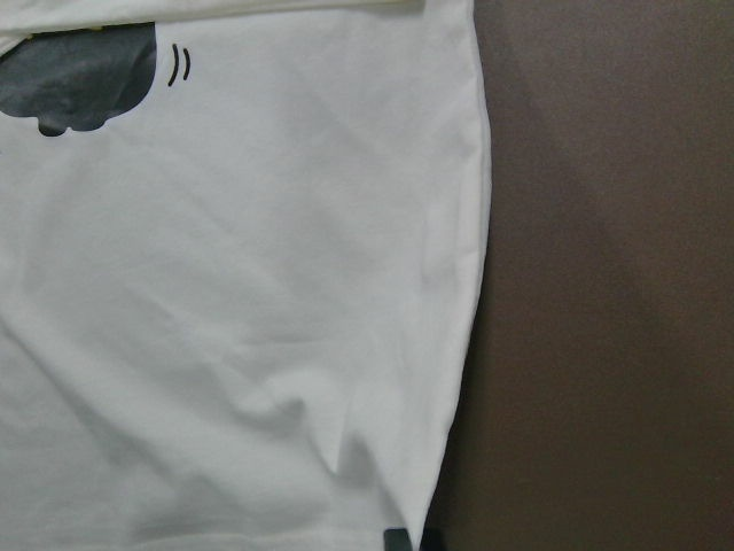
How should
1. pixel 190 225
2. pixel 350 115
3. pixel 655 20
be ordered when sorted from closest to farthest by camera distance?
pixel 655 20 < pixel 350 115 < pixel 190 225

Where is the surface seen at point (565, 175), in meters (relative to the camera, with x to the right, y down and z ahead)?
(0.084, -0.042, 0.225)

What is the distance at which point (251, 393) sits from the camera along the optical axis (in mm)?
267

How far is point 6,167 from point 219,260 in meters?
0.165

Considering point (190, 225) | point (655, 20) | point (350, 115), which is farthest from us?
point (190, 225)

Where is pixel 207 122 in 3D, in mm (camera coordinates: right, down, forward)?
(-85, -80, 281)

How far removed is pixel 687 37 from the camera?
212 mm

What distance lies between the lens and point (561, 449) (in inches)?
8.76

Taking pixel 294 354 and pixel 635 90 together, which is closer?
pixel 635 90

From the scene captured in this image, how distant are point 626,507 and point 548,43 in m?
0.197

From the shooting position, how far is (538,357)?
0.743 feet

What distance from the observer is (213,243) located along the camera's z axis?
277 millimetres

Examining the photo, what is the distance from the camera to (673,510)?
0.685 feet

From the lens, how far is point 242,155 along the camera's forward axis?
273 mm

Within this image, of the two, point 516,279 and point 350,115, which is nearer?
point 516,279

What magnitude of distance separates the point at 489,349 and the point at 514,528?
7.7cm

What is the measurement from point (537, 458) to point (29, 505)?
287 mm

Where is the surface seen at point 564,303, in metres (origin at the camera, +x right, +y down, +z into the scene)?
(0.083, 0.013, 0.224)

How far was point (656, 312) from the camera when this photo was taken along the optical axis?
0.213 meters

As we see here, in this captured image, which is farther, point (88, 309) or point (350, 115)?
point (88, 309)

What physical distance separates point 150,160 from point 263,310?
0.353 ft

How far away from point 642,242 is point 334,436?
0.525 feet

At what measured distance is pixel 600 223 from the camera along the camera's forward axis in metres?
0.220
